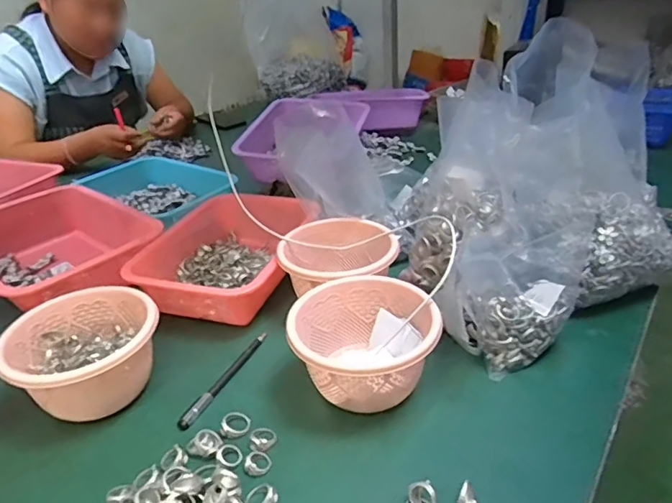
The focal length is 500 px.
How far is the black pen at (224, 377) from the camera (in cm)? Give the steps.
Edge pixels: (263, 332), (179, 429)
Actual size across the view ≈ 14.1 cm
Size in the image = √((263 - 179)² + (429 - 332)²) = 128 px
Distance = focal length · actual size / size in the image = 500 · 14.1 / 128 = 55.1 cm
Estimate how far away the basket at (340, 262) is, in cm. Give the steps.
Edge pixels: (279, 266), (397, 236)
Actual size across the view ≈ 15.7 cm
Size in the image = √((397 - 279)² + (266 - 236)²) = 122 px
Distance = focal length · actual size / size in the image = 500 · 15.7 / 122 = 64.3 cm
